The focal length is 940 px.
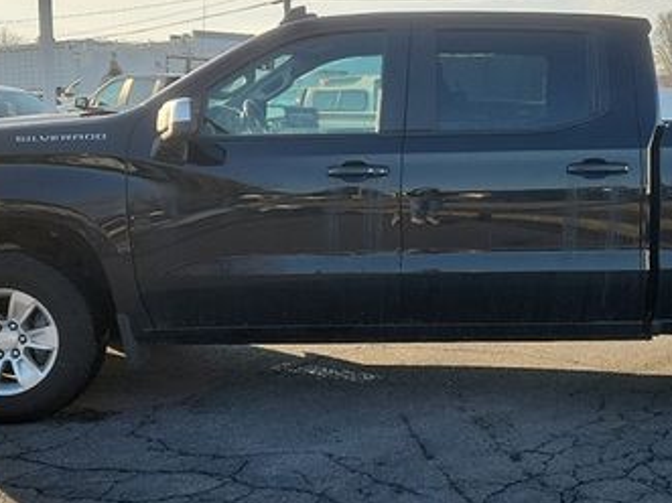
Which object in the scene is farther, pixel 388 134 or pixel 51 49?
pixel 51 49

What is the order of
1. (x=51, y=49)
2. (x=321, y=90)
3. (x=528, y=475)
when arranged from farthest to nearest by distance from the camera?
(x=51, y=49)
(x=321, y=90)
(x=528, y=475)

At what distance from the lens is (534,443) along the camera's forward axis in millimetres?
4469

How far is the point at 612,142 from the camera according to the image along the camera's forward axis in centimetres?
456

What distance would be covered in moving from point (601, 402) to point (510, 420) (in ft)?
2.03

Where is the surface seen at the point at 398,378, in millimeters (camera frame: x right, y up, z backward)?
(377, -749, -5614)

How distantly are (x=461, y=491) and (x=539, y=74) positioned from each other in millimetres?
2114

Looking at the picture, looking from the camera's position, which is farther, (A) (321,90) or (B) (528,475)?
(A) (321,90)

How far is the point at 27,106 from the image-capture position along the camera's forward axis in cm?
1758

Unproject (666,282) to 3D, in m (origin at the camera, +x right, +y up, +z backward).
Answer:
(1.66, -0.16, -4.60)

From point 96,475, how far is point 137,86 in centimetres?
1609

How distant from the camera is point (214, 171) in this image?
4.76 metres

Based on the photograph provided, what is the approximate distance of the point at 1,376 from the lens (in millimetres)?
5000

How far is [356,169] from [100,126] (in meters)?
1.31

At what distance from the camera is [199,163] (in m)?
4.77

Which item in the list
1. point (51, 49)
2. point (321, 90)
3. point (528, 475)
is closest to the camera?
point (528, 475)

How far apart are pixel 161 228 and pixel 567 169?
2.03 metres

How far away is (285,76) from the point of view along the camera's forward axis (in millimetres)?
4828

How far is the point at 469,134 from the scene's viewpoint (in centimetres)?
465

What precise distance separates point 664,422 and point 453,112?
1923mm

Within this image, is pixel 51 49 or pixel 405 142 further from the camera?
pixel 51 49

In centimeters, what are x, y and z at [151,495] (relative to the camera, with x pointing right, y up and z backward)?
(-75, -101, -409)

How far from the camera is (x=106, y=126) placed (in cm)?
489
